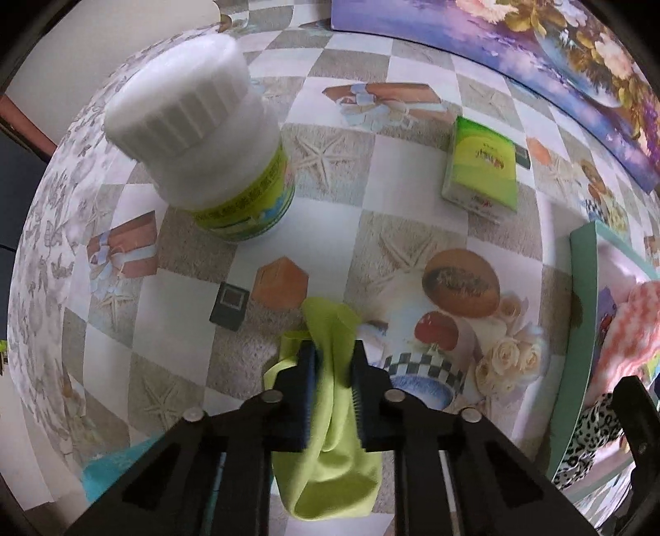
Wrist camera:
Question: Which of the green label at pixel (251, 199) and the green tissue pack at pixel (482, 169) is the camera farther from?
Answer: green tissue pack

Question: Work out how far point (140, 404) is from the camera's viewpoint. I need it in inches. Number only.
Answer: 5.1

Question: Is point (411, 186) in excess of 9 inches from the lens? Answer yes or no.
Answer: no

Question: Work out how far the lime green cloth at pixel (330, 466) is from the camera's viewpoint. I need it in inches. Number only.
Answer: 4.5

